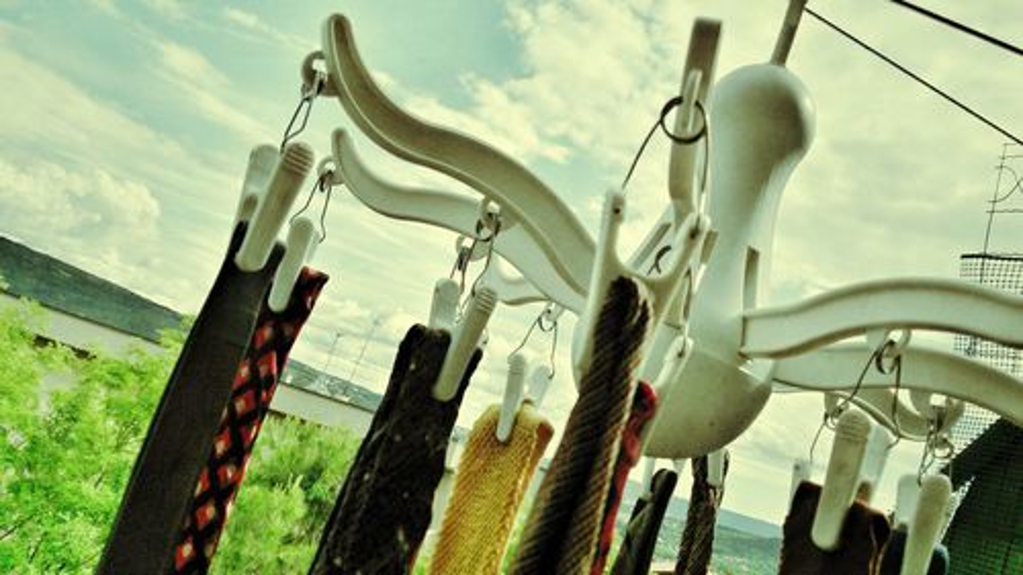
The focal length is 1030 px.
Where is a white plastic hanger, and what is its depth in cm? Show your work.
Location: (735, 260)
Edges: (698, 453), (772, 64)
Size in pixels = sqrt((772 - 698)^2 + (453 - 64)^2) = 396 px
Real size ≈ 18.0 cm
Depth = focal length * real size / size in pixels = 1030 * 18.0 / 396 = 46.8 cm
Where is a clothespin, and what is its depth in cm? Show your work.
Location: (841, 477)
Edges: (823, 549), (858, 412)
Size in pixels = sqrt((858 - 823)^2 + (549 - 412)^2) = 141 px
Real size ≈ 5.7 cm
Depth = focal length * real size / size in pixels = 1030 * 5.7 / 141 = 41.6 cm
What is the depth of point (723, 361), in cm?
43.5
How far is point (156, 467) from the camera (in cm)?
38.6
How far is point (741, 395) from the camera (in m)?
0.443
